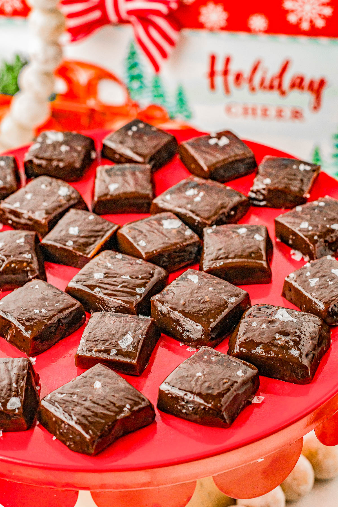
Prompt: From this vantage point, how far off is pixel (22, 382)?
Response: Approximately 0.242 metres

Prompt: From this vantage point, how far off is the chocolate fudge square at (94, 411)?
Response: Approximately 0.237 metres

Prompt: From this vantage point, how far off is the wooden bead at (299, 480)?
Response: Approximately 0.288 metres

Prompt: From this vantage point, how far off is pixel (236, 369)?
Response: Approximately 0.246 metres

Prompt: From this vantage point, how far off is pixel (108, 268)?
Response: Approximately 0.283 metres

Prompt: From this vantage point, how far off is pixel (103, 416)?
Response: Approximately 0.236 metres

